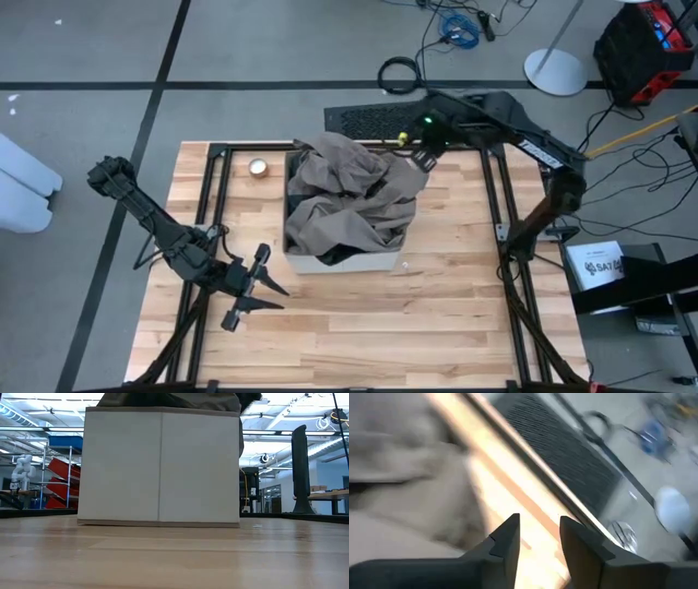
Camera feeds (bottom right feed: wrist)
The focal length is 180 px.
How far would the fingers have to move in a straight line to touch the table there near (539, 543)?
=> The gap between the jaw tips and the table there near (539, 543) is about 35 cm.
